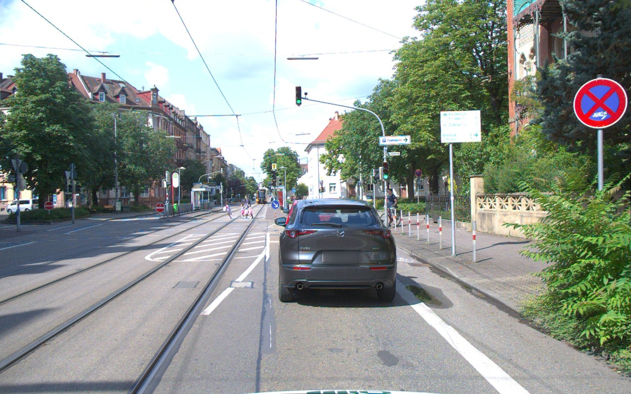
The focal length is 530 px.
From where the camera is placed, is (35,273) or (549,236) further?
(35,273)

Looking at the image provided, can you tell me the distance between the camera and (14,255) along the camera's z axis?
1681 centimetres

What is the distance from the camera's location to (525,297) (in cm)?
839

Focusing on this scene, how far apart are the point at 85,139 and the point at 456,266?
48339 millimetres

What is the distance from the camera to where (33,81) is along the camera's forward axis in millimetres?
45308

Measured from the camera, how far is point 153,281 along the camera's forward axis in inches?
392

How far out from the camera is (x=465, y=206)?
22.6 m

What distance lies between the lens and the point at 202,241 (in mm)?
19317

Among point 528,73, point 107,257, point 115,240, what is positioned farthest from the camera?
point 528,73

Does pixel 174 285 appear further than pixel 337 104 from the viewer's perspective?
No

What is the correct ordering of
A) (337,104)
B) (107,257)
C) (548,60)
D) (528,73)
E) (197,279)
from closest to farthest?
(197,279), (548,60), (107,257), (337,104), (528,73)

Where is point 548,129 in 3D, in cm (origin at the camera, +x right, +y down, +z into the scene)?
(489, -132, 1140)

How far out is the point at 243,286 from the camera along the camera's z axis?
373 inches

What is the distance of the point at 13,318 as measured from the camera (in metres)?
7.04

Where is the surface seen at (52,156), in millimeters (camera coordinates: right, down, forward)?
(-22121, -2956, 43680)

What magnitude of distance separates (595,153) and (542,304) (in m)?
7.65

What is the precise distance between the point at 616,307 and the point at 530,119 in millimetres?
8560

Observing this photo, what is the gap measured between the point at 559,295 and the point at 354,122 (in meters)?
39.0

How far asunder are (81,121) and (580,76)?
4347cm

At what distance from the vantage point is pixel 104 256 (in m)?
14.9

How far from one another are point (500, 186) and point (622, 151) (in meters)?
4.66

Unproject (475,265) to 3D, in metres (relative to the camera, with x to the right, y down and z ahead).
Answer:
(3.35, 1.49, 11.52)

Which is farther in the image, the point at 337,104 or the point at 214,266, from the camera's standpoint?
the point at 337,104
